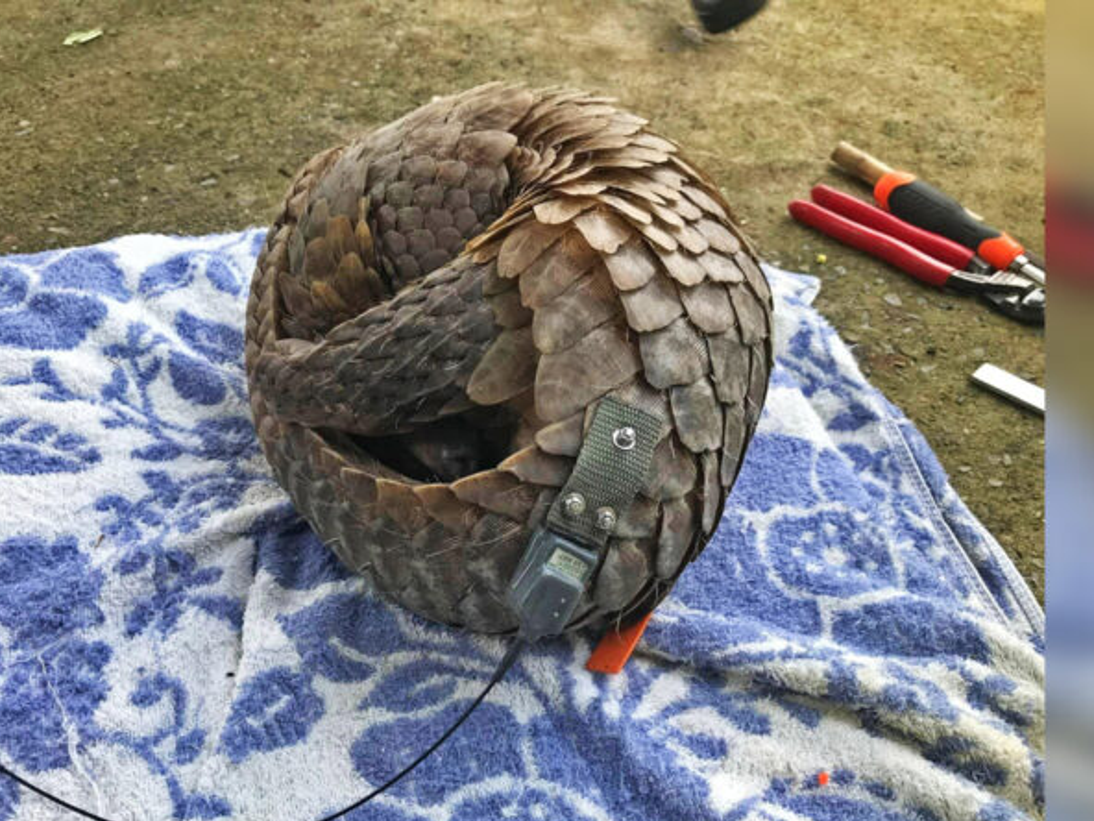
[request] How far would I have to move to get from the red handled tool at pixel <917, 252> to the orange handled tool at pixel <935, 211> in a straight line? [centimetres] Round it. Answer in a sentence.
[reply] From the red handled tool at pixel <917, 252> to the orange handled tool at pixel <935, 211> it is 4 centimeters.
[request] Please verify whether the lens is less than 200 centimeters from the orange handled tool at pixel <935, 211>. Return a boolean.
[reply] true
[request] whats closer to the camera pixel <699, 39> or the red handled tool at pixel <917, 252>
Answer in a sentence.
[reply] Checking pixel <699, 39> against the red handled tool at pixel <917, 252>, the one with less depth is the red handled tool at pixel <917, 252>.
